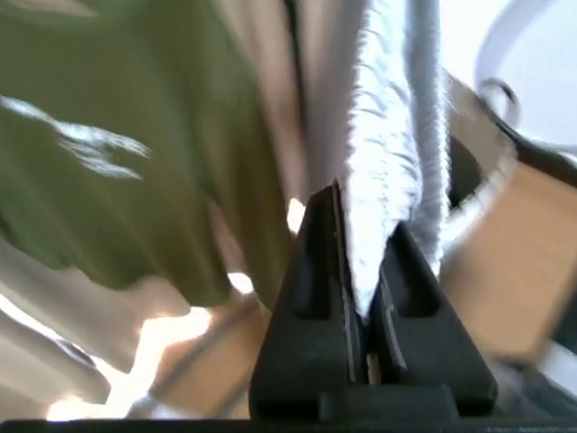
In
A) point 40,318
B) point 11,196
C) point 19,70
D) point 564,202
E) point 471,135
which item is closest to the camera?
point 19,70

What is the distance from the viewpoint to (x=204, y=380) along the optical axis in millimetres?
1017

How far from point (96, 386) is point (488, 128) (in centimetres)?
110.8

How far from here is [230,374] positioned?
1020mm

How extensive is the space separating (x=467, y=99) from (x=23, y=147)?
2.902 ft

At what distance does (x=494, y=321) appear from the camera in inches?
40.18

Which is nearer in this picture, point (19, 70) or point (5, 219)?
point (19, 70)

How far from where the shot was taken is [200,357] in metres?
1.053

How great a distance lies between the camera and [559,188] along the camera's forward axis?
1.258 metres

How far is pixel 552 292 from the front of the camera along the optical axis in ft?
3.452

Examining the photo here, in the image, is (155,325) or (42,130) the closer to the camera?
(42,130)

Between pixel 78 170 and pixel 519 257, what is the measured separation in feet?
3.754

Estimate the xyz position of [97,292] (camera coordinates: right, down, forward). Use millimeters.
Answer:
(-402, 161, 866)

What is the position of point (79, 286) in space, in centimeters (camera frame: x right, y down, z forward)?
(-41.4, 14.0, 81.7)

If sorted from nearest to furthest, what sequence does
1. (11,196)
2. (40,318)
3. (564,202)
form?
(11,196), (40,318), (564,202)

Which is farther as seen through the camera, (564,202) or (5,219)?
(564,202)

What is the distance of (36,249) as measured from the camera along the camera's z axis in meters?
0.680

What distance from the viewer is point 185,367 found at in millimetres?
1042

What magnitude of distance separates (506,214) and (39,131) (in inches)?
48.60

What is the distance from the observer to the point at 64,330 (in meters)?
0.816

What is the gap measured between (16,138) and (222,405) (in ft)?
2.515

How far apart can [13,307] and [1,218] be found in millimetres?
185

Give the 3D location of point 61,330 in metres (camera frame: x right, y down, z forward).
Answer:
(-0.446, 0.224, 0.811)
